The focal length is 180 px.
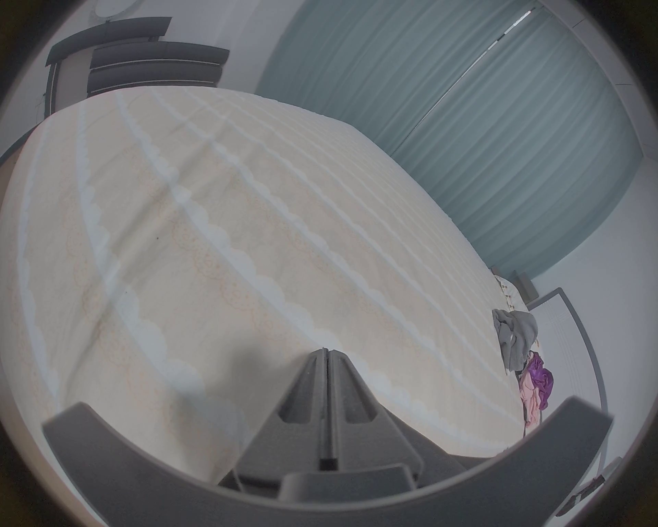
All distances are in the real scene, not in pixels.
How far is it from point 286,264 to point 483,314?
1.726 feet

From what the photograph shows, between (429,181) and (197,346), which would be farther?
(429,181)

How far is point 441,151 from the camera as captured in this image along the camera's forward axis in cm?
104.0

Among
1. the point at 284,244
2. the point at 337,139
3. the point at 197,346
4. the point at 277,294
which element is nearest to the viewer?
the point at 197,346

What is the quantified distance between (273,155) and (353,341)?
10.26 inches

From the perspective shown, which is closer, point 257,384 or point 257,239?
point 257,384

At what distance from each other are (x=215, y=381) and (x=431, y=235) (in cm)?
51.7

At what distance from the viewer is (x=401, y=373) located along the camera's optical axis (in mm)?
143

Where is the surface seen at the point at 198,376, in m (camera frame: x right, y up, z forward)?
(-0.069, -0.060, 0.073)

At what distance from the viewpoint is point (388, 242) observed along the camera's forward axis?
26.5cm

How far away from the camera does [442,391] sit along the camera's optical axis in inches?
6.15

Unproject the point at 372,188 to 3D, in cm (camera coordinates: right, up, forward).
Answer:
(9.5, 16.2, 36.2)

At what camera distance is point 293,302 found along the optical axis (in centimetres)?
13.0

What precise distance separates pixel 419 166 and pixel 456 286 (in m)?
1.219

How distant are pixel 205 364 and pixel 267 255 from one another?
0.292 ft

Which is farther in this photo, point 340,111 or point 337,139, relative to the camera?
point 340,111

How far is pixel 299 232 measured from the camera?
0.174 m

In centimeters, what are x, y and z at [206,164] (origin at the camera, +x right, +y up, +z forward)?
(-13.0, 10.6, 15.3)

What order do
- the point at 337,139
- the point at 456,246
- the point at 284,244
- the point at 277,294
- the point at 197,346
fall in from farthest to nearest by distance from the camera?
the point at 456,246, the point at 337,139, the point at 284,244, the point at 277,294, the point at 197,346

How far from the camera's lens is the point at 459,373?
7.48 inches

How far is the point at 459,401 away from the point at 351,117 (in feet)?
5.607

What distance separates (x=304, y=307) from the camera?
133mm

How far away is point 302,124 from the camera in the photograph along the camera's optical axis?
41.2 cm
